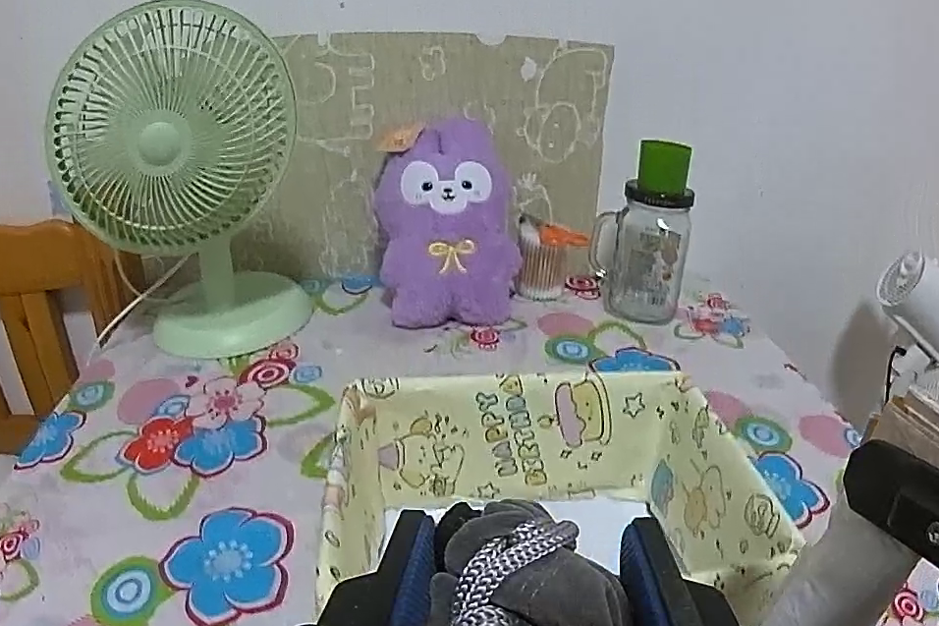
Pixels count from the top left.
If y increases upward from the bottom of the image, is the y of the purple plush toy minus the y of the green fan negative or positive?
negative
A shout from the camera bounces off each object. Which of the green fan or the purple plush toy sends its echo back slower?
the purple plush toy
Taking horizontal pixel position as a number rising toward the right, does the purple plush toy score lower than the green fan?
no
Is this statement false or true: the green fan is not to the left of the purple plush toy?
false
Suppose you tipped the photo onto its side so its top edge faced right. Which of the purple plush toy or the green fan would sit nearer the right edge?
the green fan
